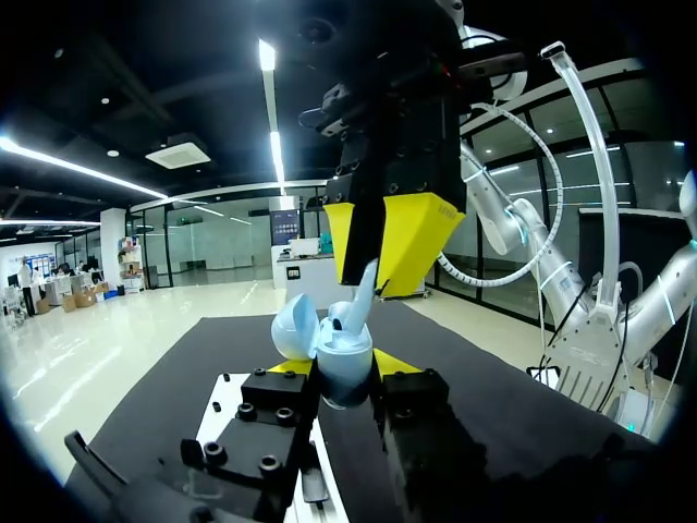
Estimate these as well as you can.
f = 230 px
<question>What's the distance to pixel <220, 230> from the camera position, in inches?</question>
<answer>185.5 inches</answer>
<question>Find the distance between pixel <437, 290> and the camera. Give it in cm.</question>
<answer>355.7 centimeters</answer>
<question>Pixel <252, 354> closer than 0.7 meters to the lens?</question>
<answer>yes</answer>
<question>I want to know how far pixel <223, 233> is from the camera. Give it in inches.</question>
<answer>186.2 inches</answer>
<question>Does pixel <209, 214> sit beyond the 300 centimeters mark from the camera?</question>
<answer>yes</answer>
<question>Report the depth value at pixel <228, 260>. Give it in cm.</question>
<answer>475.2 centimeters</answer>
